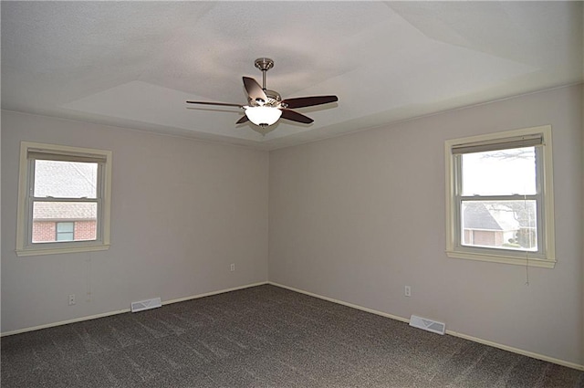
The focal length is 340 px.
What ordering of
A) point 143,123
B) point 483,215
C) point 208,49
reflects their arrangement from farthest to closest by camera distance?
point 143,123
point 483,215
point 208,49

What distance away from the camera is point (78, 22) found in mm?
2180

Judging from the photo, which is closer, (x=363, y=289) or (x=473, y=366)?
(x=473, y=366)

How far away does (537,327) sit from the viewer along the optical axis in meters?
3.25

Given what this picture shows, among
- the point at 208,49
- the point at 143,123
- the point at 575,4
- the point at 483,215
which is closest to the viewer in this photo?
the point at 575,4

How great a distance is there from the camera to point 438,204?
4.01 meters

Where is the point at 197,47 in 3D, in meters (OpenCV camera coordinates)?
(-0.78, -1.21, 2.83)

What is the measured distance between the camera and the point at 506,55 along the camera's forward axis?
2697mm

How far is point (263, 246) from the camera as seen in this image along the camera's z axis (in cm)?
632

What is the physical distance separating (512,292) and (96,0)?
4.18 metres

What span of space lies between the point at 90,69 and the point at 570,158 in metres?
4.35

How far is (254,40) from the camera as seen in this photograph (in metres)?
2.68

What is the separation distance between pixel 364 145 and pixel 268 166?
7.14 feet

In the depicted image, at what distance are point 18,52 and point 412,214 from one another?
4.14 meters

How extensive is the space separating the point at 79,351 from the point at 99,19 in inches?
119

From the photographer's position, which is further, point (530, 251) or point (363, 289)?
point (363, 289)

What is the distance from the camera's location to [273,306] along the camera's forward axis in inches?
193

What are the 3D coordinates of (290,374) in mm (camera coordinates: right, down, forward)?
(-12, 1554, 2945)

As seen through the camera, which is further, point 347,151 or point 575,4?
point 347,151

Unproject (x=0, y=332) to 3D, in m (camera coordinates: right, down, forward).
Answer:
(-3.18, 1.52, 3.74)

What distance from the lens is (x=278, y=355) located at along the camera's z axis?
3311mm

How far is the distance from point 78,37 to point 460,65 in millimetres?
3052

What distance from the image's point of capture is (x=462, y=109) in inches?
151
